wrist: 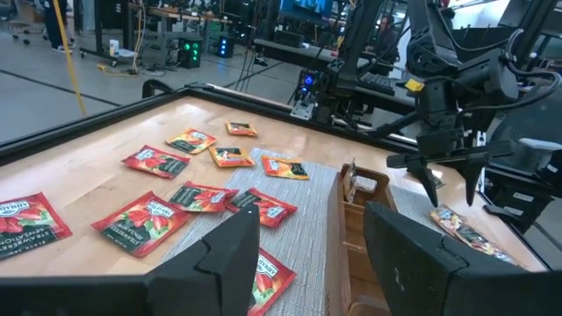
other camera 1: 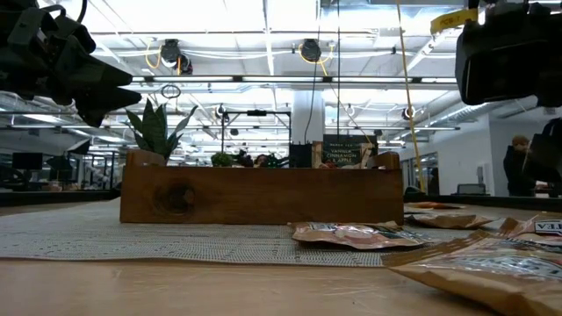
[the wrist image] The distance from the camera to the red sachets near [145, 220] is 0.301m.
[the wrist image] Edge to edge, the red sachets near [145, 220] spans 0.071m.
